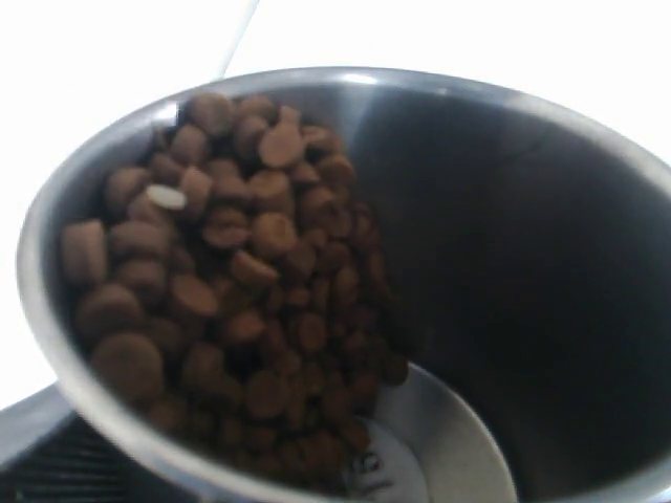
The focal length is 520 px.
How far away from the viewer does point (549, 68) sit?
44.7 cm

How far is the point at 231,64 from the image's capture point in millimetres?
505

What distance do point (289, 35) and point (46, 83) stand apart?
238 millimetres

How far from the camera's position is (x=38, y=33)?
301 millimetres

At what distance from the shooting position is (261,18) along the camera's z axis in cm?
49.9

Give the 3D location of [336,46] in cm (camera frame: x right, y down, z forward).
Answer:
(0.2, -17.2, 48.4)

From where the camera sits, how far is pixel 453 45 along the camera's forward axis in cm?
46.5

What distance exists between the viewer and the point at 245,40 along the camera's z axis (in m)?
0.502

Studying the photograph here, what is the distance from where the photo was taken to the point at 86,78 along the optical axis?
35.2 cm

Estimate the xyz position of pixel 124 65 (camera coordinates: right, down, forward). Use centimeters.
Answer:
(-15.4, -12.1, 38.2)

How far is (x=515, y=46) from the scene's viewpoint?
0.457 metres

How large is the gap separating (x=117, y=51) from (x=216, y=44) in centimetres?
13.4

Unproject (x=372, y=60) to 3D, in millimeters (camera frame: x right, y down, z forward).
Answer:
(35, -157, 476)

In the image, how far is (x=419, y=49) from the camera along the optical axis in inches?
18.50

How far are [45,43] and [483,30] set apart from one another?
1.137ft
